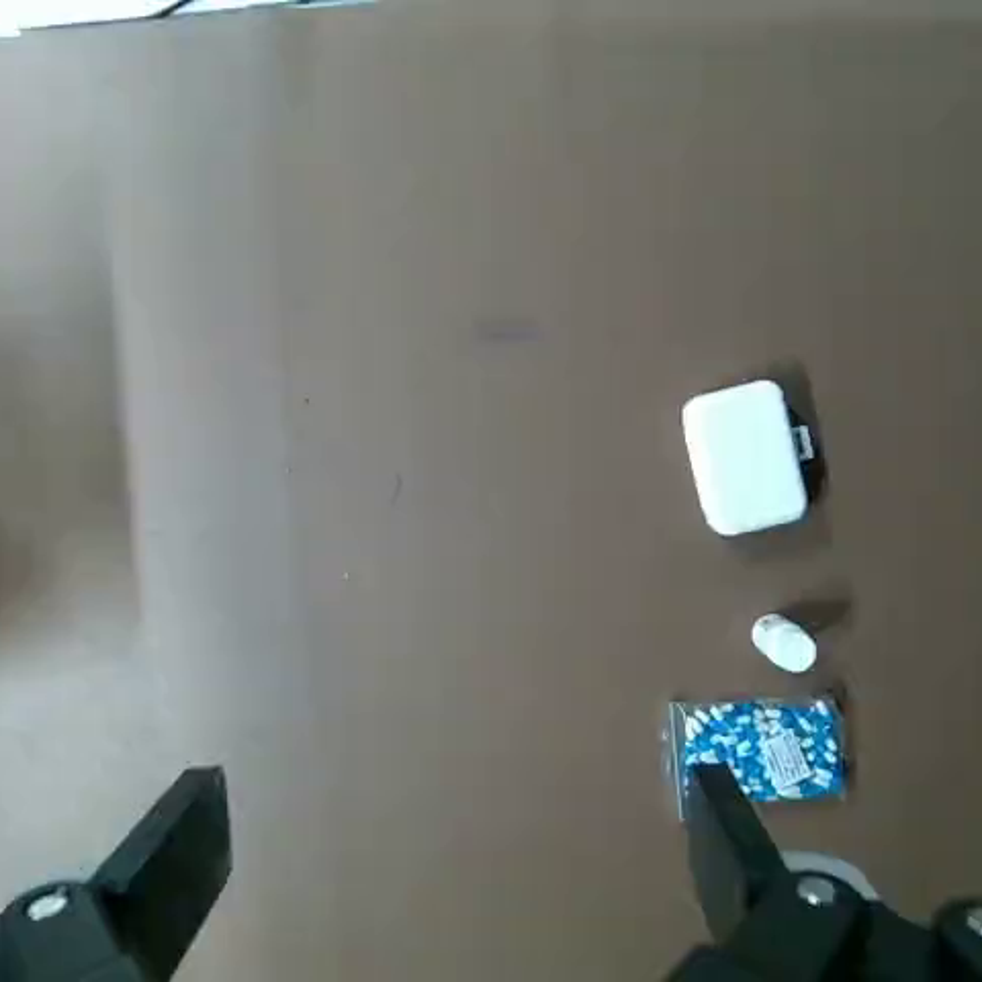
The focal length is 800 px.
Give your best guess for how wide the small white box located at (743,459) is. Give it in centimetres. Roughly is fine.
I'd say 8 centimetres.
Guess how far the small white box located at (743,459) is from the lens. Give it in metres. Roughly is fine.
I'd say 0.59 metres.
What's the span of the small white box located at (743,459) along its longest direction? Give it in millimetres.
About 107 millimetres.
